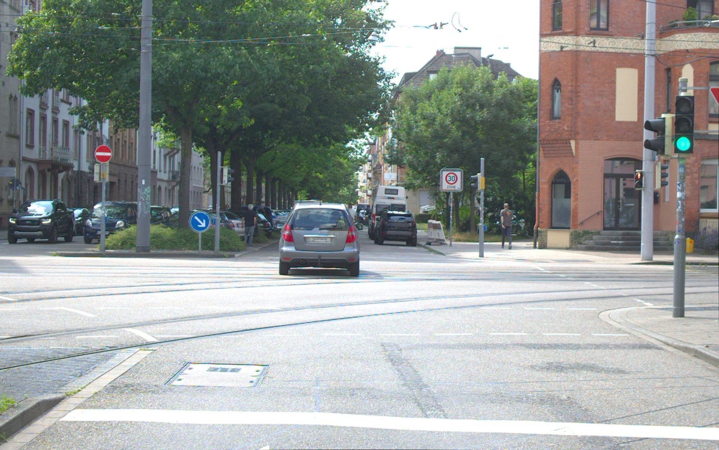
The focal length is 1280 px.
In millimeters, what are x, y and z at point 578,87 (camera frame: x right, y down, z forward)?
(8541, -5089, 49495)

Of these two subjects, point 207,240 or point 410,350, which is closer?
point 410,350

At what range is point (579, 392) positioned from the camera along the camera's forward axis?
11.0 m

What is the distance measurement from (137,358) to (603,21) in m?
40.2

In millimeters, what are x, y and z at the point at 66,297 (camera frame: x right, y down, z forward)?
(-4489, 1175, 19807)

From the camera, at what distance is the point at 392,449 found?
8.03 meters

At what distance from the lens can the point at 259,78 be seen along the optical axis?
52.7 metres

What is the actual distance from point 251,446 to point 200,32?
131 feet

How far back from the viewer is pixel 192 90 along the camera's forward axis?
163ft

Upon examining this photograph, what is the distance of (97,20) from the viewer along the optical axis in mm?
42831

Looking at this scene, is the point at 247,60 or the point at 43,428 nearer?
the point at 43,428

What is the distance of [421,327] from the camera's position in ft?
53.0

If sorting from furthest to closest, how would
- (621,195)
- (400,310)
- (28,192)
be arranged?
(28,192) > (621,195) > (400,310)

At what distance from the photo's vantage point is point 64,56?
4352cm

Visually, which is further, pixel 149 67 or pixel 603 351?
pixel 149 67

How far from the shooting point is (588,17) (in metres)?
49.5

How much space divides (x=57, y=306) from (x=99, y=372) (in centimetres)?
703

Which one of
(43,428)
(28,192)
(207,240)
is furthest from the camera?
(28,192)

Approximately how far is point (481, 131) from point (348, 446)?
64.3 meters

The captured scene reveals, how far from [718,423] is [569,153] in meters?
40.9

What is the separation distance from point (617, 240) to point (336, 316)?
33.1 meters

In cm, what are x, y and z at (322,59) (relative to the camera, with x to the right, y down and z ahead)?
(-132, -621, 4983)

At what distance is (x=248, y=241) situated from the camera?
153 ft
